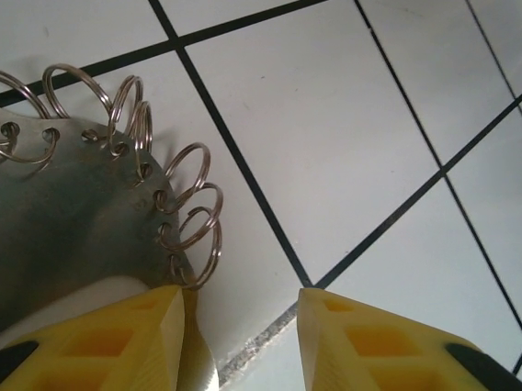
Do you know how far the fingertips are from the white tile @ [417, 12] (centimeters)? ~18.6 centimeters
